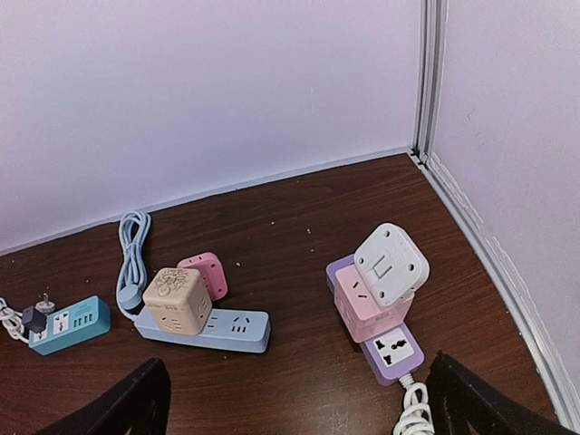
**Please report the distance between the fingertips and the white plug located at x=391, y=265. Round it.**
0.18 m

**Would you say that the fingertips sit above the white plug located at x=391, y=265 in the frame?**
no

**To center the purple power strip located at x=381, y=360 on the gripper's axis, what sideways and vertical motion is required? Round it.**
0.09 m right and 0.16 m down

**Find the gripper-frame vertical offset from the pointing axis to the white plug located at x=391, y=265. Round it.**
0.05 m down

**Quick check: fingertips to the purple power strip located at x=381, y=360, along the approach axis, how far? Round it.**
0.14 m

